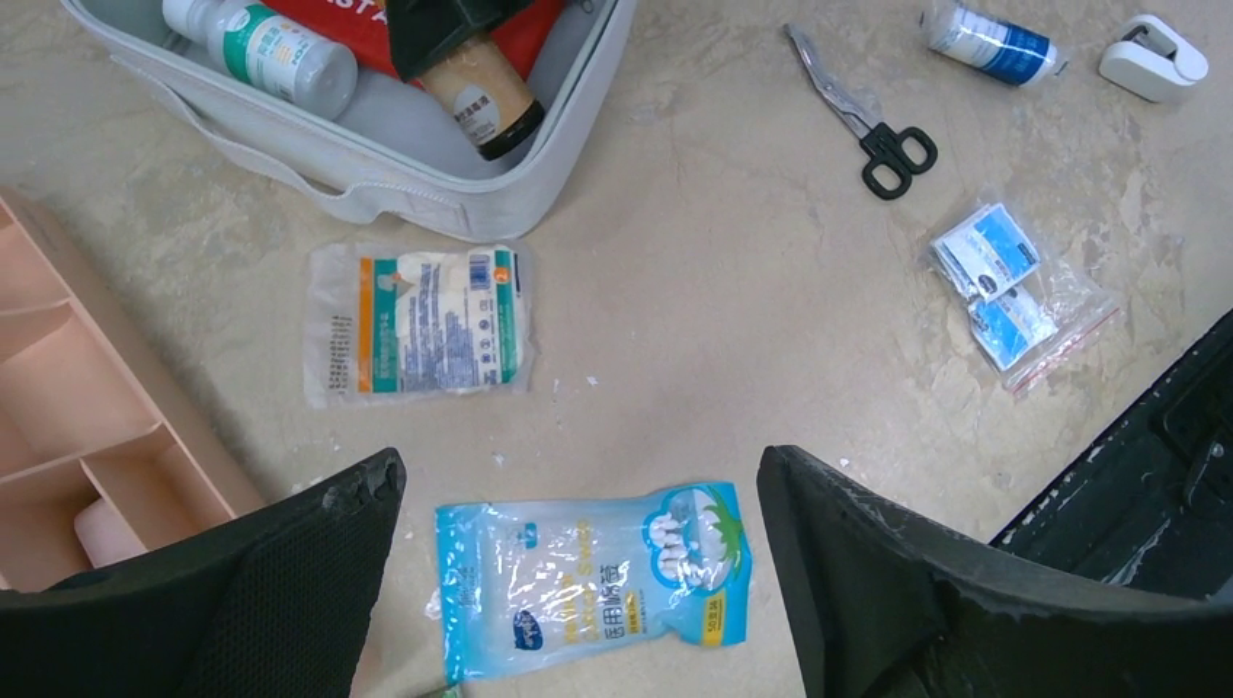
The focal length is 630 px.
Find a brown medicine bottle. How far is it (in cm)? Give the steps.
Pixel: (477, 86)
Edges: (456, 120), (515, 73)
Span in pixels = sqrt((515 - 456)^2 + (120 - 73)^2) = 75 px
Real span: about 4.0 cm
Depth = focal length * real span / span in pixels = 630 * 4.0 / 75 = 33.6 cm
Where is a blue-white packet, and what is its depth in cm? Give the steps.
Pixel: (576, 578)
Edges: (441, 594), (751, 567)
Span in pixels = sqrt((751 - 441)^2 + (594 - 567)^2) = 311 px
Real span: about 17.4 cm
Depth = focal length * real span / span in pixels = 630 * 17.4 / 311 = 35.2 cm
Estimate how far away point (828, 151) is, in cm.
43.2
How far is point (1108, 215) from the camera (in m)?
0.45
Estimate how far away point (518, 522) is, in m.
0.35
